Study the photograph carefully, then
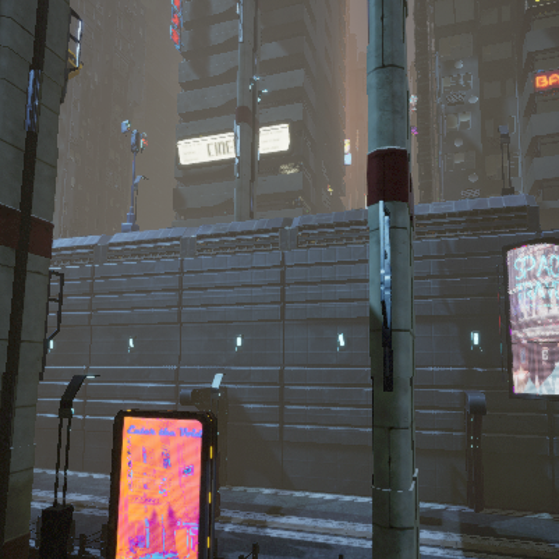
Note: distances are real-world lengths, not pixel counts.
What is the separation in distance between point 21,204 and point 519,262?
62.0 feet

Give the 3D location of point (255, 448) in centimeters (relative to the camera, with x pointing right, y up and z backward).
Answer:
(-116, -858, -2198)

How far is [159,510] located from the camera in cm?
1802

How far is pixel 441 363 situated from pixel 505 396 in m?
3.00

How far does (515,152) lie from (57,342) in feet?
110

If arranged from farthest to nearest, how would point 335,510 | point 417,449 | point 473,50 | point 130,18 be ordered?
point 130,18 > point 473,50 > point 417,449 > point 335,510

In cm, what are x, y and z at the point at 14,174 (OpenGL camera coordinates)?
(-737, 284, -1333)

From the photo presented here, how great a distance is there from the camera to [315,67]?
42.6 meters

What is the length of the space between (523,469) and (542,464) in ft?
2.60

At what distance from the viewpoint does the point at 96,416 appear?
25627 mm

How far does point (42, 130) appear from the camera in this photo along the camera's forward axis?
1443 centimetres

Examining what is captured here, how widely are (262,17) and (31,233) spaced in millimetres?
35288

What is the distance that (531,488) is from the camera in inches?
686

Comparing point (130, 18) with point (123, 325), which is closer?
point (123, 325)

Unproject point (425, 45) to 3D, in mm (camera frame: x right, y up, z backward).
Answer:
(11704, 18367, -36286)

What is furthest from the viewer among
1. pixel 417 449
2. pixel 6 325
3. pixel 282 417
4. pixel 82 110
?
pixel 82 110

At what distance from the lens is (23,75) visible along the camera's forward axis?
550 inches

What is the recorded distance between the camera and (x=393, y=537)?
754 centimetres

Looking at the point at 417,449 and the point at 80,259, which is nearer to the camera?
the point at 417,449

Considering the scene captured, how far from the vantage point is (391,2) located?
9711 mm

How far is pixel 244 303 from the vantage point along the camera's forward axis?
23524 mm

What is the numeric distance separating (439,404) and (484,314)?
14.8 ft
